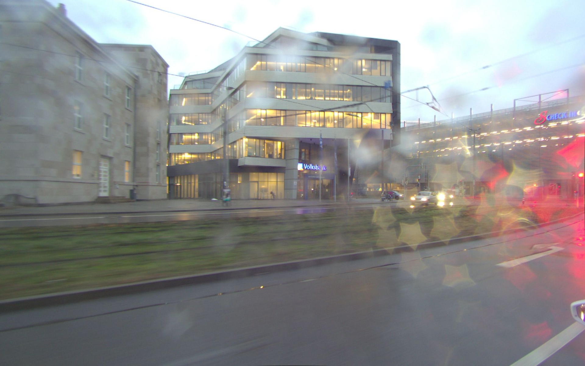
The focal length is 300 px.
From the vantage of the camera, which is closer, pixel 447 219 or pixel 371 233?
pixel 371 233

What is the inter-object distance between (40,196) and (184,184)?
76.5ft

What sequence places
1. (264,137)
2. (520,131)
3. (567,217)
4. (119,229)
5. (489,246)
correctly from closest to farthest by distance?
(489,246)
(119,229)
(567,217)
(264,137)
(520,131)

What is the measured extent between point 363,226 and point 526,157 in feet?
292

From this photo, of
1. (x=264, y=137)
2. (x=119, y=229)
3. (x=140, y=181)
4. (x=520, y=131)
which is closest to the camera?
(x=119, y=229)

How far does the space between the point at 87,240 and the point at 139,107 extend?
27157mm

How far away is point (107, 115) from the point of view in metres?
26.4

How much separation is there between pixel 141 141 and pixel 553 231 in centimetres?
3261

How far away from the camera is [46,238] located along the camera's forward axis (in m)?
7.96

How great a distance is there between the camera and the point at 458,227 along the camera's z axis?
1073 cm

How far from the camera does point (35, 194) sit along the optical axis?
60.7 feet

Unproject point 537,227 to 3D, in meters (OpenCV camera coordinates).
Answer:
(9.61, 1.60, 11.87)

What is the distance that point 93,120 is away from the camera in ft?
79.5

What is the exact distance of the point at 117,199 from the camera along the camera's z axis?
81.7 feet

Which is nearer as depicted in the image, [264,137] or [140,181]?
[140,181]

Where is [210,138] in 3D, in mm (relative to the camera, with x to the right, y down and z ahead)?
(-16131, -8559, 57374)

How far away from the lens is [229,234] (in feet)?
30.4

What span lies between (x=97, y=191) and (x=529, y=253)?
28.0 m

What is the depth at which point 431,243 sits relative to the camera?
791 cm

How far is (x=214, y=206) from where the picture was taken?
19.9 meters

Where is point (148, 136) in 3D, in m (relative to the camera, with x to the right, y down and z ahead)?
(-15.09, -4.84, 30.92)

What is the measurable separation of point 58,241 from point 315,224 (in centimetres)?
791

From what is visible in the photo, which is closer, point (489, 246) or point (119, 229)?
point (489, 246)
